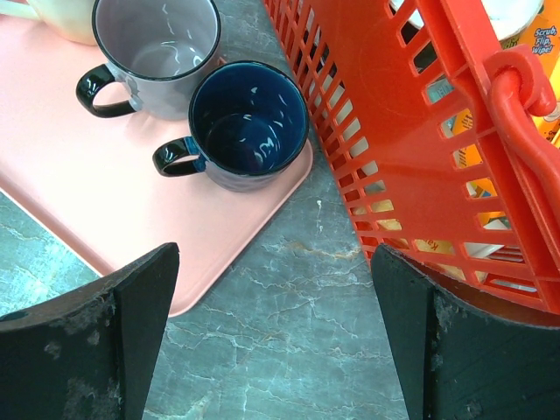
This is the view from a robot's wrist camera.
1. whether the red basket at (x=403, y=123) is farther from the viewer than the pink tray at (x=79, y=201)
no
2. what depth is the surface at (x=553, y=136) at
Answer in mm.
214 millimeters, roughly.
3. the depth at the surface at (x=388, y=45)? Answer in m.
Somewhere near 0.174 meters.
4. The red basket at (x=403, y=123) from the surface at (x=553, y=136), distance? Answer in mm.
approx 108 millimeters
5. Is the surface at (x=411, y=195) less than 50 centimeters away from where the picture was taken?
yes
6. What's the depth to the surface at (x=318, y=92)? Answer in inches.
Somewhere near 11.6 inches.
